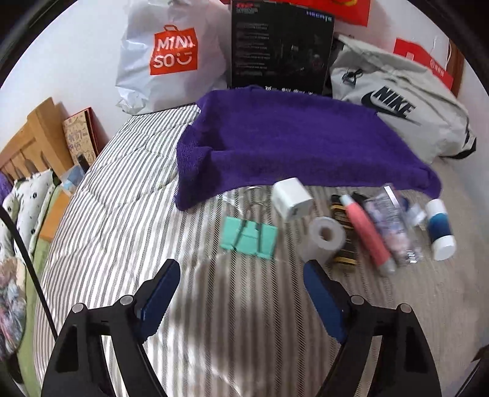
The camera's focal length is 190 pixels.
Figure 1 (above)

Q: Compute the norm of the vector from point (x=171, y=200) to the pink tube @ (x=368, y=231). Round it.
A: 19 cm
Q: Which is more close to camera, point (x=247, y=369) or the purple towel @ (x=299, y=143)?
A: Point (x=247, y=369)
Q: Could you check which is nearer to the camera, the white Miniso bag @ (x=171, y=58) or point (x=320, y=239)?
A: Point (x=320, y=239)
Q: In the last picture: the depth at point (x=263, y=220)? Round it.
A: 17 cm
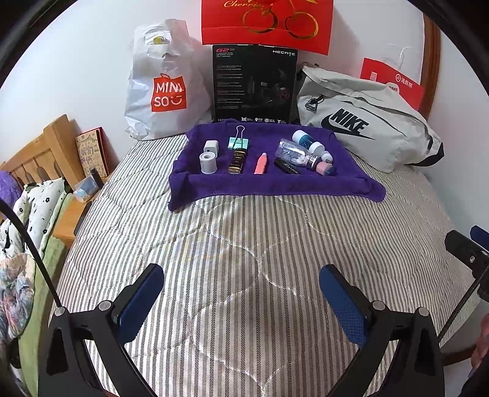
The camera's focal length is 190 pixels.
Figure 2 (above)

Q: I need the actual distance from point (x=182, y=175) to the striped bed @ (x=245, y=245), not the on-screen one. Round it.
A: 14 cm
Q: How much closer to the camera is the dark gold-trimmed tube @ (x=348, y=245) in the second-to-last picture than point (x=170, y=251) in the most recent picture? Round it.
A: 9 cm
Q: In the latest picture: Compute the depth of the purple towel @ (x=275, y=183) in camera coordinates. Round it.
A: 28 cm
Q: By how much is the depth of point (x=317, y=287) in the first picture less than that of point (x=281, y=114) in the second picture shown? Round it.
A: 37 cm
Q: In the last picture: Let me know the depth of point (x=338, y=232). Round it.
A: 25 cm
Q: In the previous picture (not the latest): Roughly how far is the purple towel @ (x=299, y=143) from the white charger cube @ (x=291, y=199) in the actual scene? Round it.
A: 12 cm
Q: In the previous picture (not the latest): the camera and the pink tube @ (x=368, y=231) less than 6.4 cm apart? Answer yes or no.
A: No
